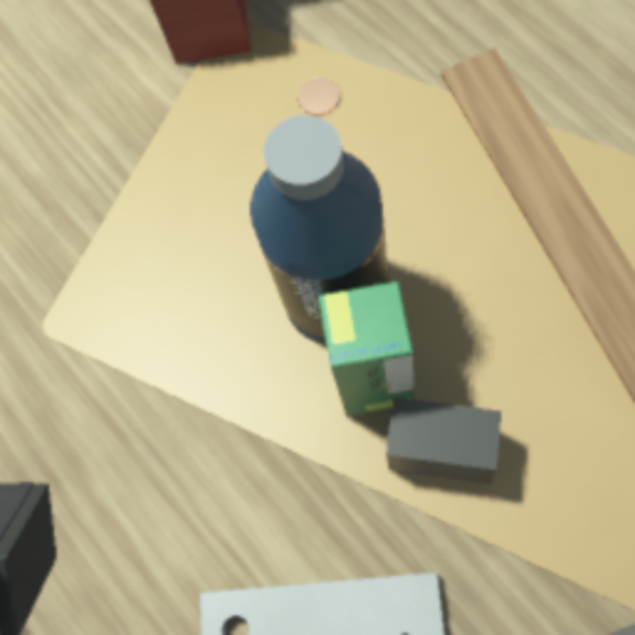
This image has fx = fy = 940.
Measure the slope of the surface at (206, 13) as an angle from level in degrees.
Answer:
Around 90 deg.
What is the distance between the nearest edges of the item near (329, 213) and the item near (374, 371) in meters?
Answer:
Around 0.005 m.
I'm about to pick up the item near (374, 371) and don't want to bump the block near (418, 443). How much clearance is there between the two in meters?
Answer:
Around 0.004 m.
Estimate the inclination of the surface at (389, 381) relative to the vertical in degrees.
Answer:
Around 0 deg.
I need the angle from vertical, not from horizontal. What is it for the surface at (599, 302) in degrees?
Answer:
Around 89 deg.
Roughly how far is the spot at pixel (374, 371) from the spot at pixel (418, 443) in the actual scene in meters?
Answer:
Around 0.045 m.
